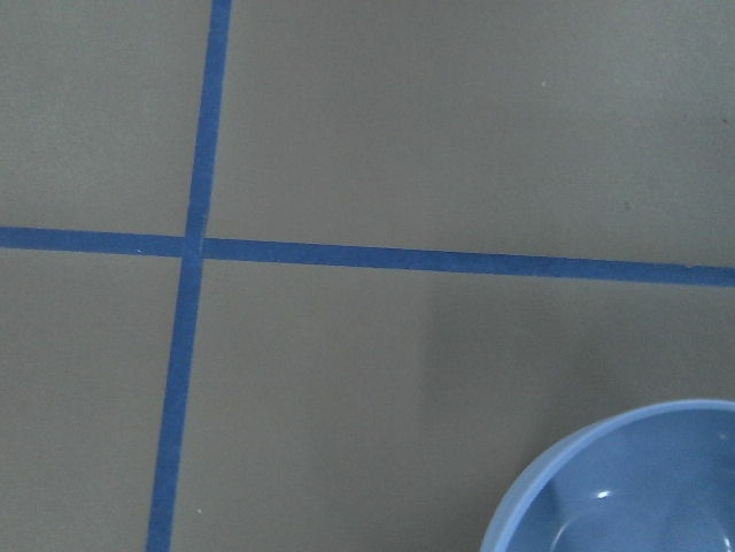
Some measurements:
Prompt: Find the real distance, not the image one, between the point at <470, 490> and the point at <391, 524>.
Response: The direct distance between the point at <470, 490> and the point at <391, 524> works out to 0.038m.

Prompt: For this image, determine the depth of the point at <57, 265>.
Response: Looking through the camera, the point at <57, 265> is about 0.244m away.

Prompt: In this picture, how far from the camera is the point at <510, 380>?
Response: Measured from the camera, the point at <510, 380> is 0.244m away.

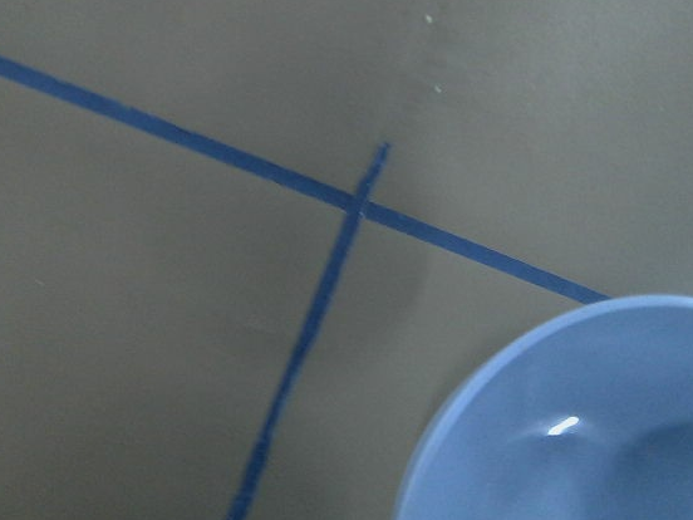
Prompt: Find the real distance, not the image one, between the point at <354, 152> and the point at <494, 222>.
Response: The direct distance between the point at <354, 152> and the point at <494, 222> works out to 0.092m.

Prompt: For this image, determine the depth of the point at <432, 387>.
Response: Looking through the camera, the point at <432, 387> is about 0.332m away.

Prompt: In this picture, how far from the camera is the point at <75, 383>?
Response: Measured from the camera, the point at <75, 383> is 0.294m away.

